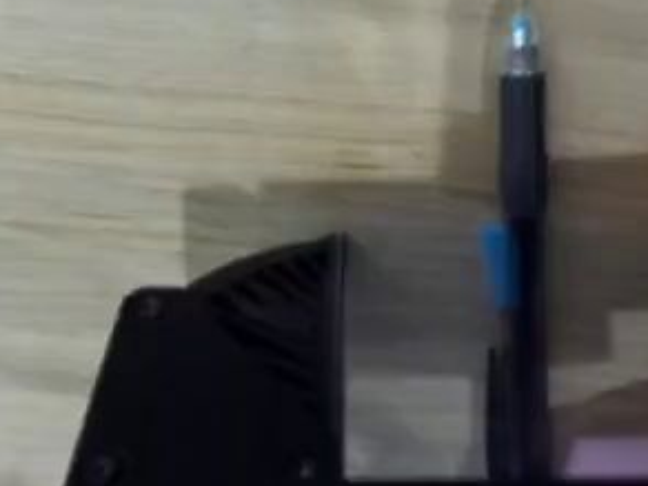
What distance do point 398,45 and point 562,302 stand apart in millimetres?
81

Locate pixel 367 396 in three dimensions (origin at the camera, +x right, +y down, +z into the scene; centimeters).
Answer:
(1.2, 4.1, 22.2)

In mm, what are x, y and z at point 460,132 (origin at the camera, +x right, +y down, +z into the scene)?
(34, -28, 198)

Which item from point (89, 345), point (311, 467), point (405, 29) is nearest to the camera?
point (311, 467)

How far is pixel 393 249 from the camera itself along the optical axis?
0.683 ft

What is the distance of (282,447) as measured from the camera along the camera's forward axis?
11.3 centimetres

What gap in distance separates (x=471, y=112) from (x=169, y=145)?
0.075 m

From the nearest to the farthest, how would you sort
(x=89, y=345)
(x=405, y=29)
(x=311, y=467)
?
(x=311, y=467), (x=405, y=29), (x=89, y=345)

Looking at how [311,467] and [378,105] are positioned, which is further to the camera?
[378,105]

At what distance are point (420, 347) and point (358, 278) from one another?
2.6 centimetres

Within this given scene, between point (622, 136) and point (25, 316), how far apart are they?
15.9 cm

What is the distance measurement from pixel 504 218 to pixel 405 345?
43mm

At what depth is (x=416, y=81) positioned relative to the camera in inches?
7.64

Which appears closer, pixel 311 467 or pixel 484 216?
pixel 311 467

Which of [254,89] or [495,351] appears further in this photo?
[495,351]

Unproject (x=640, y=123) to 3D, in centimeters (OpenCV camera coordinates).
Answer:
(7.9, -3.0, 19.8)

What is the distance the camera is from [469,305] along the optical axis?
21.4 centimetres

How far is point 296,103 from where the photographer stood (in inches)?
7.70

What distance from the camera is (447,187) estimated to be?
0.203 meters

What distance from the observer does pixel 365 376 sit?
0.220 m

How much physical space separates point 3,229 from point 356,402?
0.102m

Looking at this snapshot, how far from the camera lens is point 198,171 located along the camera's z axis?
0.659ft

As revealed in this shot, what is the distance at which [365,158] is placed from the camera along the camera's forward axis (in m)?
0.200
